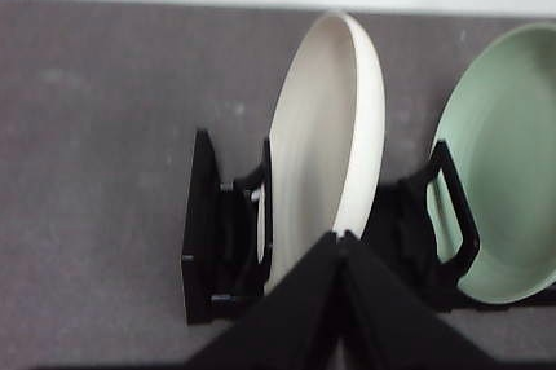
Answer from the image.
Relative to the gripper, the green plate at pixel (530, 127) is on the right.
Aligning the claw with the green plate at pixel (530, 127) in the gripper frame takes 14.1 cm right and 7.6 cm down.
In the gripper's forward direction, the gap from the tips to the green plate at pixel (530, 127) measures 29.1 cm.
